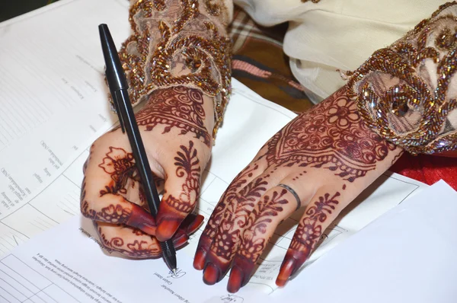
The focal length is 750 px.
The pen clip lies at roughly 433 mm from the camera.
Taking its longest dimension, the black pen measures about 144 mm.
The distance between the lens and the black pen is 423 mm.
